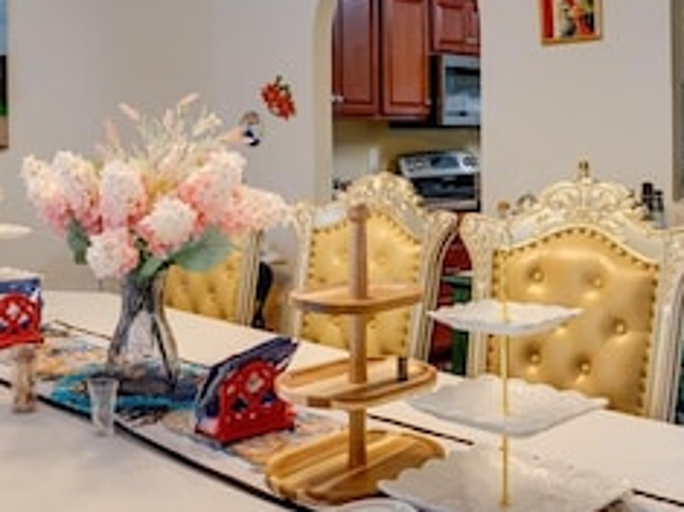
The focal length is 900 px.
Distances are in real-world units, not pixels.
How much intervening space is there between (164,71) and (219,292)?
1.85 metres

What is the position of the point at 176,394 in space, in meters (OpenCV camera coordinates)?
(-0.31, 0.25, 1.69)

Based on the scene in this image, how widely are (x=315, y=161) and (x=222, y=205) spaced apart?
8.09 feet

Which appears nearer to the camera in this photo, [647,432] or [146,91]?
[647,432]

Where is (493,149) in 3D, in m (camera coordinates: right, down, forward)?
(0.55, -0.41, 3.38)

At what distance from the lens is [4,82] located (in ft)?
11.9

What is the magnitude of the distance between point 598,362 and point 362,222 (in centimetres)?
79

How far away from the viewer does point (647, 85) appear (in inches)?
117

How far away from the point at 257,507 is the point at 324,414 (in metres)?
0.40

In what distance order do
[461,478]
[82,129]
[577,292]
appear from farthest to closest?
[82,129] > [577,292] > [461,478]

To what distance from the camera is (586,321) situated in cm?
187

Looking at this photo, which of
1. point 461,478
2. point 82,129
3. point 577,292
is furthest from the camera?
point 82,129

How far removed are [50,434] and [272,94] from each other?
2802 mm

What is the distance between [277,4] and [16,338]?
2457 millimetres

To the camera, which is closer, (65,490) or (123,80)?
(65,490)

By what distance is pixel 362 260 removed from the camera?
4.16 ft

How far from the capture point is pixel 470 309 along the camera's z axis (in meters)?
1.30

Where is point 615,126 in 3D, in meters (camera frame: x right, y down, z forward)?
(0.91, -0.44, 3.06)

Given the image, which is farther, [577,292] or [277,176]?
[277,176]

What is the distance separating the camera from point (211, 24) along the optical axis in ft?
14.4

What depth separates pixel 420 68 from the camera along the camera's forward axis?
4.94m

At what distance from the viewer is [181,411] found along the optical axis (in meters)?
1.62

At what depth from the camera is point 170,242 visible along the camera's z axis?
1.53 metres
